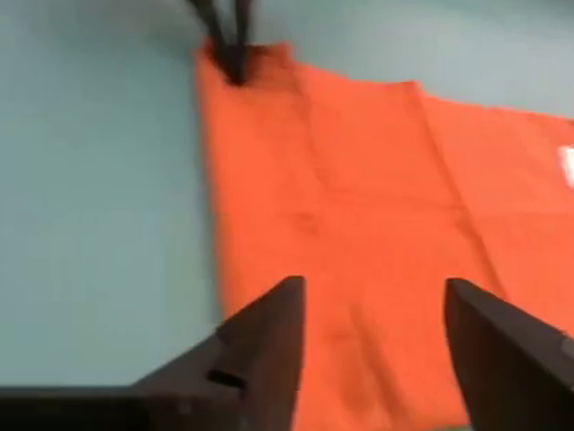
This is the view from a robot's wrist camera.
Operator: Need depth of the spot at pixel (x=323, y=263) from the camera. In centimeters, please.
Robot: 25 cm
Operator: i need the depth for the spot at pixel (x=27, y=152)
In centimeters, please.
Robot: 24 cm
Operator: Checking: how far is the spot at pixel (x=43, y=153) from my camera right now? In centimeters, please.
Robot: 24 cm
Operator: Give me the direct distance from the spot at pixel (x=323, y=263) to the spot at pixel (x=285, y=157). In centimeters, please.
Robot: 8 cm
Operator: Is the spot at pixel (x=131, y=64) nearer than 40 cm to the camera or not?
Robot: yes
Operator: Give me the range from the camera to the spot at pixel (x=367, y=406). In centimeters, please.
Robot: 21 cm
